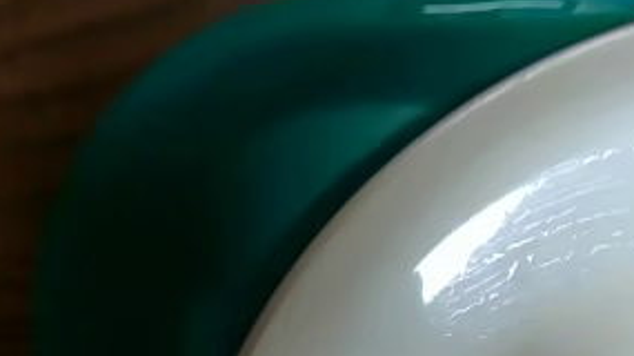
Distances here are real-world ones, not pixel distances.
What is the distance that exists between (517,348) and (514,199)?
0.026 meters

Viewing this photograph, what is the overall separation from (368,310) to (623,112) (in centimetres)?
5.0

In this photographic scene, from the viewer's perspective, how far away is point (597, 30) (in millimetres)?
125

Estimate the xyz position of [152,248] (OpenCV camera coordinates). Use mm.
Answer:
(-28, 12, 126)

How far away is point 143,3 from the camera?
129 mm

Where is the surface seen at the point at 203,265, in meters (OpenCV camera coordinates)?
(-0.019, 0.015, 0.125)

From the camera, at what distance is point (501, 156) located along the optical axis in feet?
0.361

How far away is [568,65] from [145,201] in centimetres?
7.2

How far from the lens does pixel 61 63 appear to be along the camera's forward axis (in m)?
0.129

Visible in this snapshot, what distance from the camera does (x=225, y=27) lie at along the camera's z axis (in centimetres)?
12.7

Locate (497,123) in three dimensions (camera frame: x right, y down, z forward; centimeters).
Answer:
(2.7, -0.8, 10.7)

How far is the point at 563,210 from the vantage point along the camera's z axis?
115 mm

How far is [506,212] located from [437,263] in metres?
0.014

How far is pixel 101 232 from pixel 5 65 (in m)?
0.032

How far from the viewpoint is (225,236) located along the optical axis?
0.410ft

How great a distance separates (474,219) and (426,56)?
0.030 meters

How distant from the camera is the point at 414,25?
125 millimetres

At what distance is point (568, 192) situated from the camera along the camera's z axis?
0.376ft
